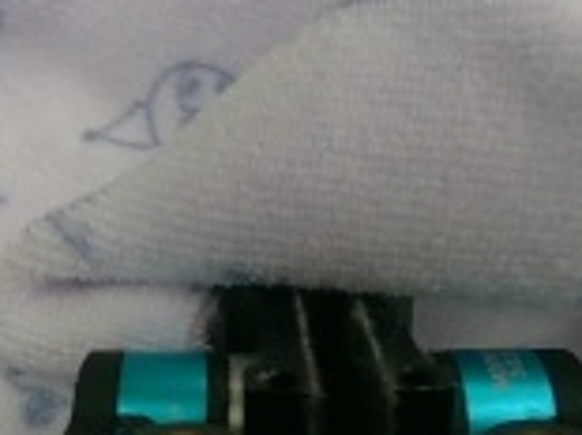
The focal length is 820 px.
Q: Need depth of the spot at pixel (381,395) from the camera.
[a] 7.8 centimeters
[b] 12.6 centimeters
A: a
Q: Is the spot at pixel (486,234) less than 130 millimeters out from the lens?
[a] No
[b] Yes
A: b
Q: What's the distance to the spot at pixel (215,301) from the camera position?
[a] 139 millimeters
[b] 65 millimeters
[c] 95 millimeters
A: c
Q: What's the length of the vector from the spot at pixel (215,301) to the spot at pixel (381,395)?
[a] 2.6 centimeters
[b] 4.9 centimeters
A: a
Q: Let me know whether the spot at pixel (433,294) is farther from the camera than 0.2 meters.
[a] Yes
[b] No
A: b
